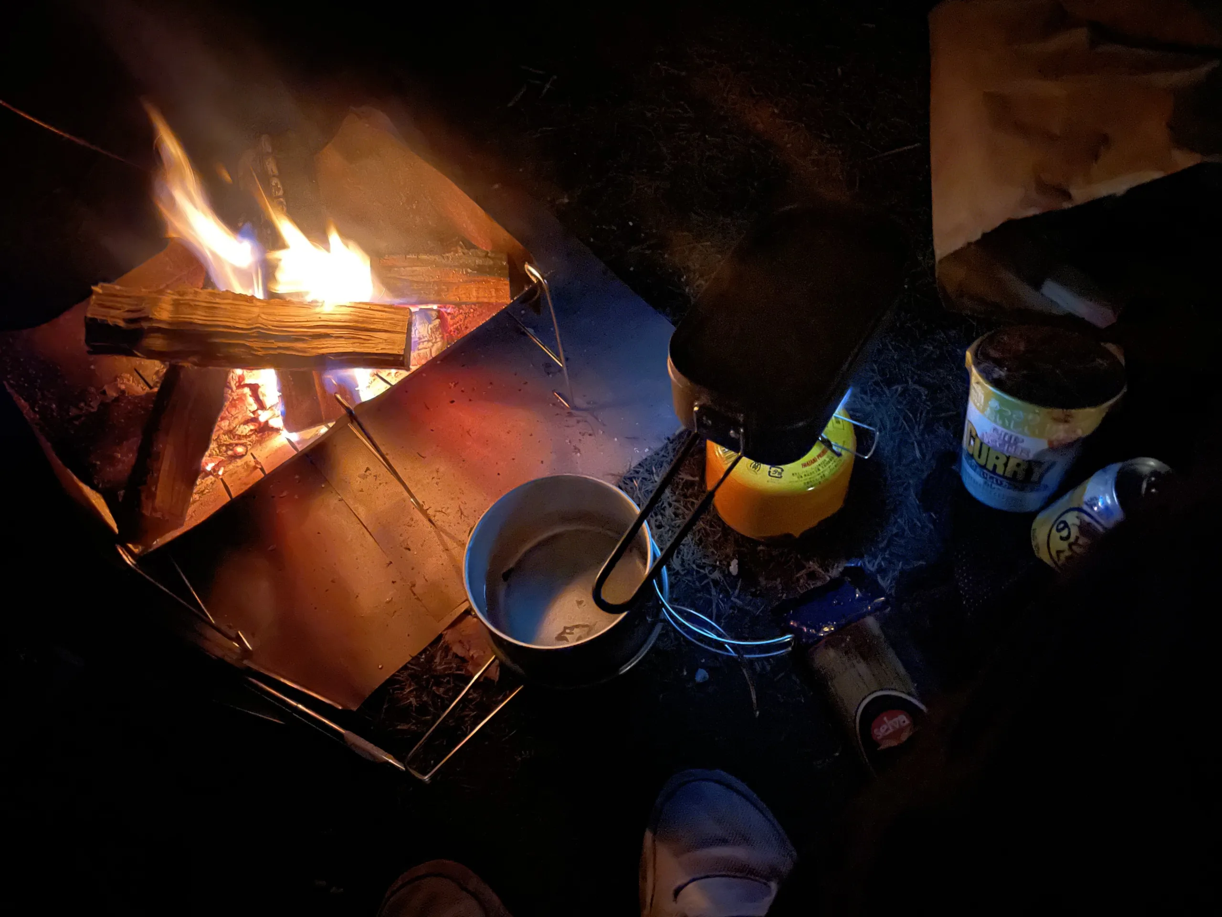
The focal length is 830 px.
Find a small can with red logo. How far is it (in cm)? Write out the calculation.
Position in the image: (858, 665)
Edges: (824, 584), (897, 758)
Span in pixels = √((897 − 824)² + (758 − 584)²) = 189 px
Real span ≈ 13.4 cm
Depth = focal length × real span ÷ span in pixels = 830 × 13.4 ÷ 189 = 58.8 cm
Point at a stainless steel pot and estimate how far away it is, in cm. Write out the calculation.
Position in the image: (559, 580)
Edges: (534, 482), (585, 682)
Span in pixels = √((585 − 534)² + (682 − 482)²) = 206 px
Real span ≈ 14.7 cm
Depth = focal length × real span ÷ span in pixels = 830 × 14.7 ÷ 206 = 59.2 cm
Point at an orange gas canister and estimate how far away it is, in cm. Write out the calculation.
Position in the image: (784, 485)
Edges: (716, 507), (852, 463)
Span in pixels = √((852 − 716)² + (507 − 463)²) = 143 px
Real span ≈ 10.3 cm
Depth = focal length × real span ÷ span in pixels = 830 × 10.3 ÷ 143 = 59.8 cm
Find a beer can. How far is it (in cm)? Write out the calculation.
Position in the image: (1092, 509)
Edges: (1035, 553), (1157, 460)
Span in pixels = √((1157 − 1035)² + (553 − 460)²) = 153 px
Real span ≈ 9.5 cm
Depth = focal length × real span ÷ span in pixels = 830 × 9.5 ÷ 153 = 51.5 cm
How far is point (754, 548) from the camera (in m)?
0.659
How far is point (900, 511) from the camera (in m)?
0.666
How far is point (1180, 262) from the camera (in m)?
0.587
